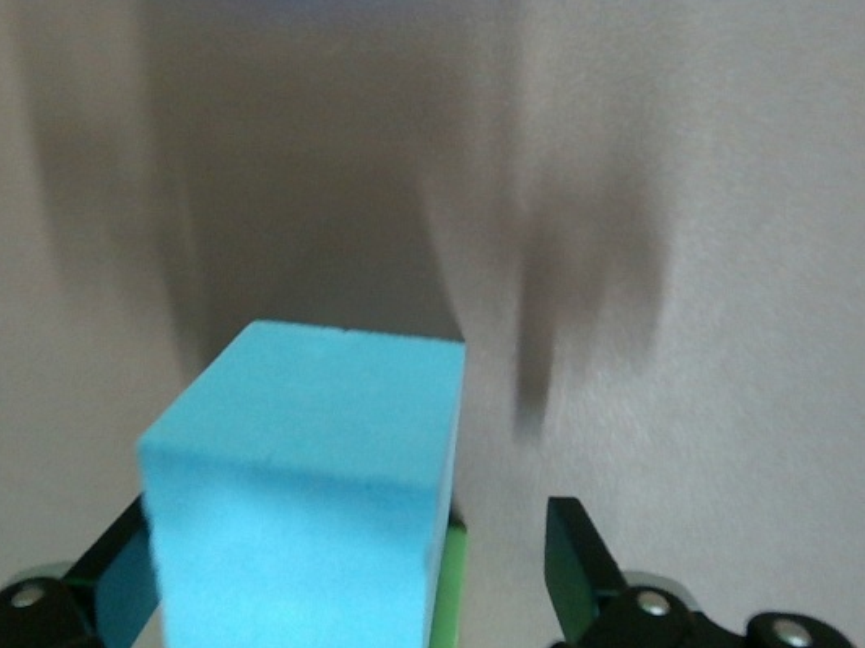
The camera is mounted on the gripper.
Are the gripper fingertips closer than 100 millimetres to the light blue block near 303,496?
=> yep
